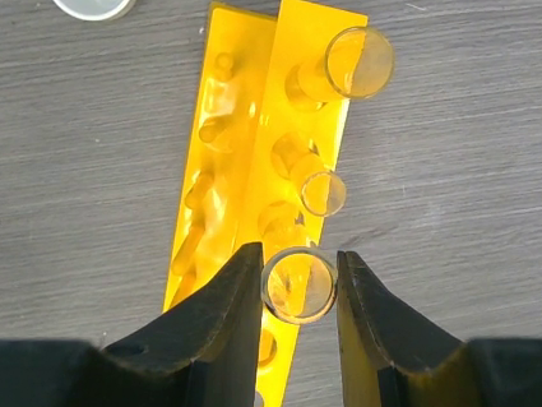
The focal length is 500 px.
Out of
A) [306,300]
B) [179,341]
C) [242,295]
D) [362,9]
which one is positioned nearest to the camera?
[179,341]

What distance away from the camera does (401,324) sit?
0.288 feet

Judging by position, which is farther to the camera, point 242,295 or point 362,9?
point 362,9

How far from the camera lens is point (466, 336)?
34.5 centimetres

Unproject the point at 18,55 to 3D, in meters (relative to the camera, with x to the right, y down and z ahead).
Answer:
(-0.146, -0.086, 0.299)

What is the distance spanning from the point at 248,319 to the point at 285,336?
0.452ft

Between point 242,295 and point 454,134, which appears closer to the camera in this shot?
point 242,295

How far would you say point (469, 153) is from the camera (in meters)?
0.318

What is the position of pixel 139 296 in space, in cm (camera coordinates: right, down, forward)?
(-8.5, 6.1, 33.2)

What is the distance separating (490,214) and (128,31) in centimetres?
25.7

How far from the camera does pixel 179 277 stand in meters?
0.316

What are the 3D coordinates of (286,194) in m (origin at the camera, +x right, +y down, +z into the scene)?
(0.007, -0.004, 0.228)

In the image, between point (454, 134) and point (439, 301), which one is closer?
point (454, 134)

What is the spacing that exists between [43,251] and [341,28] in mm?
231

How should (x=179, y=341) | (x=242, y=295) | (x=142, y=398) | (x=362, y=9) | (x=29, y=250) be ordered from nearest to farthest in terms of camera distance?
(x=142, y=398), (x=179, y=341), (x=242, y=295), (x=362, y=9), (x=29, y=250)

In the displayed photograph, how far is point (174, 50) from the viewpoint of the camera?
0.987 feet

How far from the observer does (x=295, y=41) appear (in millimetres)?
215

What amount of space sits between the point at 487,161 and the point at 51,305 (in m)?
0.299

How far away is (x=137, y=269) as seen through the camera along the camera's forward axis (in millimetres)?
328

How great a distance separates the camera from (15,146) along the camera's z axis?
0.310 metres

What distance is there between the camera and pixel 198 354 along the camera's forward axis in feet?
0.246

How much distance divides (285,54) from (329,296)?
0.392 ft

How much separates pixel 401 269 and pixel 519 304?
93 millimetres
